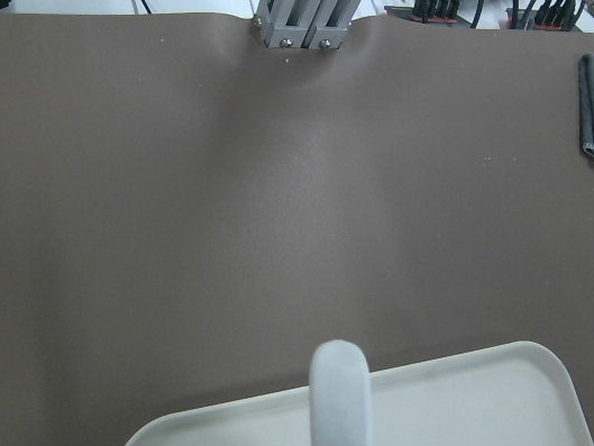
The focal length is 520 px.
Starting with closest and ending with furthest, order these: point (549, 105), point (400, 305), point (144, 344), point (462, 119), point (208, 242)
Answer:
1. point (144, 344)
2. point (208, 242)
3. point (400, 305)
4. point (462, 119)
5. point (549, 105)

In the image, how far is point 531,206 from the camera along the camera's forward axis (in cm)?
43.0

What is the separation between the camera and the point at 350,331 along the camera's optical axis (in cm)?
34.2

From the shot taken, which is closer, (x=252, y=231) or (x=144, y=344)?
(x=144, y=344)

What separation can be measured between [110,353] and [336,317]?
0.14 metres

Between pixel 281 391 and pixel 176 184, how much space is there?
0.486ft

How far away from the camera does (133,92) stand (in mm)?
362

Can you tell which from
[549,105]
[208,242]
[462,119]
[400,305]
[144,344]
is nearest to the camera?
[144,344]

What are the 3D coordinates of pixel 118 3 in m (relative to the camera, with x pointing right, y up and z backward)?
(-0.170, 0.209, -0.507)

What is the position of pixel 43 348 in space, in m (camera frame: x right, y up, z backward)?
(-0.139, -0.069, -0.286)

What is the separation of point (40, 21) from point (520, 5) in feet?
1.75

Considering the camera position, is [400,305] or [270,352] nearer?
[270,352]

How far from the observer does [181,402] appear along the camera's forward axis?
296 mm

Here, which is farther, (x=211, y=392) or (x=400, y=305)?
(x=400, y=305)

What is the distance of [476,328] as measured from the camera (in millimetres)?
371

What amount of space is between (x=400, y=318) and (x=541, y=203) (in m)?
0.17

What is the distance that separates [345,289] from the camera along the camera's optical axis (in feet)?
1.16

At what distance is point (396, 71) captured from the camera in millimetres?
442

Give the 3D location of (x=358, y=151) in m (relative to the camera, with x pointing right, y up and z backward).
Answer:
(0.047, 0.055, -0.399)

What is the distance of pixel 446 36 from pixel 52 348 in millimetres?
406

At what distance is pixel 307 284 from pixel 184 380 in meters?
0.10

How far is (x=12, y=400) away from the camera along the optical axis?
27.3 centimetres

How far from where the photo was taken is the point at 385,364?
340 mm
